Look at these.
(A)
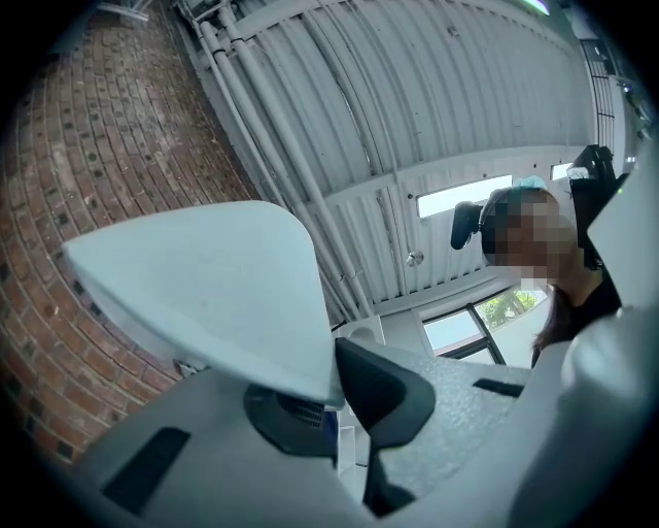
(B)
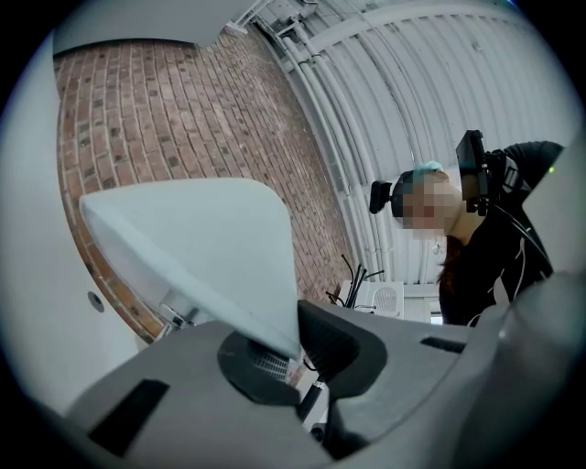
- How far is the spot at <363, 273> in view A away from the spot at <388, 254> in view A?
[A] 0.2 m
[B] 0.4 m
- B
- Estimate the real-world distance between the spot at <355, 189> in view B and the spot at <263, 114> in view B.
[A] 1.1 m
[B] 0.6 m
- A
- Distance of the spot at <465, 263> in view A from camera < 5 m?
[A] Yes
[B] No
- A
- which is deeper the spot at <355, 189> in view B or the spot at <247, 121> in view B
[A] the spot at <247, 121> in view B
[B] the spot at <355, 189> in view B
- B
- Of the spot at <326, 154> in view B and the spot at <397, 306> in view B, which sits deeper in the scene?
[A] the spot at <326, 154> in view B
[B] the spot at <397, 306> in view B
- A
